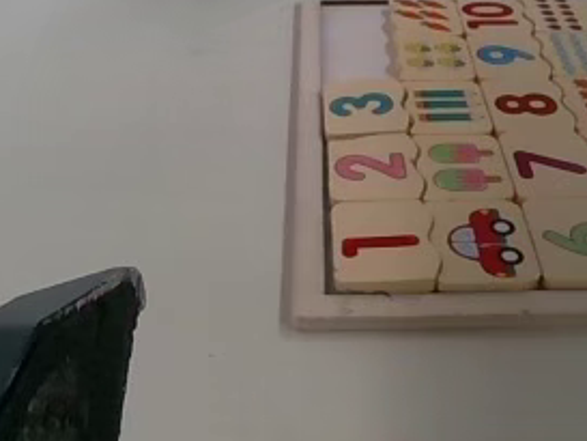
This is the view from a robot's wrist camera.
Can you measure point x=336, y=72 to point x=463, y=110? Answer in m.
0.055 m
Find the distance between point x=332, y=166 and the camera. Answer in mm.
260 mm
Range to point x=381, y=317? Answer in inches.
8.3 in
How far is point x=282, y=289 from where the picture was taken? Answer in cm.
22.3 cm
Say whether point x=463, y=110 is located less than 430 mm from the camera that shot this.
Yep
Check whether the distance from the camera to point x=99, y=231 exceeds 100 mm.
Yep
